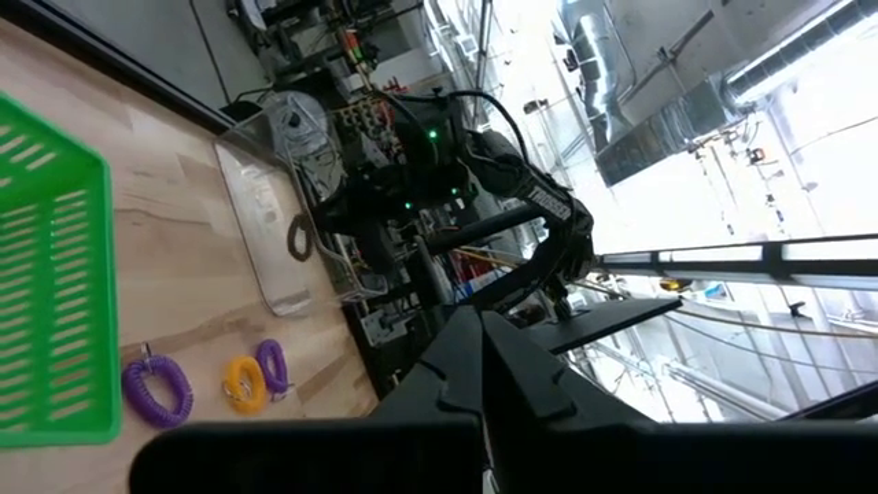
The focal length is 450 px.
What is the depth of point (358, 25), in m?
3.101
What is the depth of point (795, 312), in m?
2.722
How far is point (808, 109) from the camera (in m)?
2.066
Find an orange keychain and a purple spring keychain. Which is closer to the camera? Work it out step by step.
Orange keychain: pixel (248, 393), depth ≈ 43.7 cm
Purple spring keychain: pixel (157, 364), depth ≈ 33.5 cm
Compare the depths: 33.5 < 43.7
Closer: purple spring keychain
